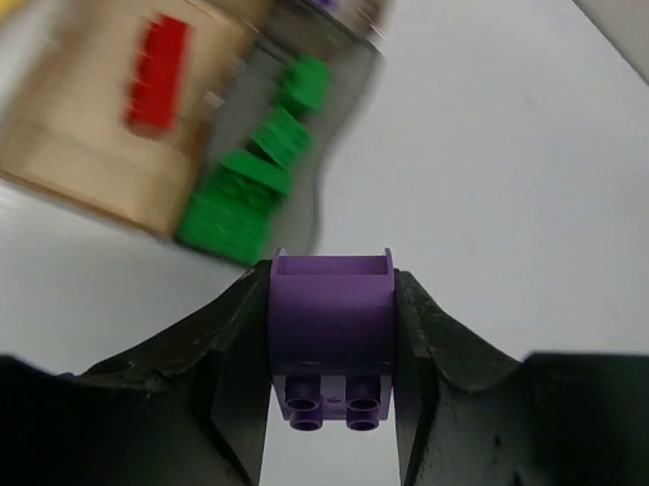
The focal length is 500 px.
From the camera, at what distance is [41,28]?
27.5cm

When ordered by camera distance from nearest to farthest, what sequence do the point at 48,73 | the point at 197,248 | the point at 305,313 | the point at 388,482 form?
the point at 305,313
the point at 48,73
the point at 197,248
the point at 388,482

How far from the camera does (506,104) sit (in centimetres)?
46.4

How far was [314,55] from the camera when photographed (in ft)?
1.10

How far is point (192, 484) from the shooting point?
0.241 ft

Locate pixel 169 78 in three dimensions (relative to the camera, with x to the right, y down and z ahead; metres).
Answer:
(-0.088, -0.094, 0.289)

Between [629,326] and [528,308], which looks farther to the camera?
[629,326]

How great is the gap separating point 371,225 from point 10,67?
248mm

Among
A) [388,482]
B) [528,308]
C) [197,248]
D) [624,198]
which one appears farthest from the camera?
[624,198]

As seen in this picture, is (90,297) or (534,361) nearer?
(534,361)

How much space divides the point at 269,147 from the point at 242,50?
69 millimetres

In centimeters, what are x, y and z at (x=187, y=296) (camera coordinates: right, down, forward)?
(-8.5, 3.3, 31.9)

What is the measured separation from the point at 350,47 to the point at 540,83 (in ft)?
0.90

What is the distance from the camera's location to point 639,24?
1.644 ft

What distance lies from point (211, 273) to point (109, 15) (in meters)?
0.16

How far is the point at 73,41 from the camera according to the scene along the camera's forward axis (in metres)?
0.28

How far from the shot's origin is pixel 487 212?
0.45 metres

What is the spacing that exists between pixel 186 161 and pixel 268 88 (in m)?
0.08

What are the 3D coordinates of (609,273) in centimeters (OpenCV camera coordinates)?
(32.6, 3.5, 55.4)

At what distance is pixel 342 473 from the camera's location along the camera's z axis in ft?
1.24

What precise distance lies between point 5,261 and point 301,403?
0.697 feet

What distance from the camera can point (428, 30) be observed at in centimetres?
41.5

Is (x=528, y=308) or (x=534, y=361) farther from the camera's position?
(x=528, y=308)
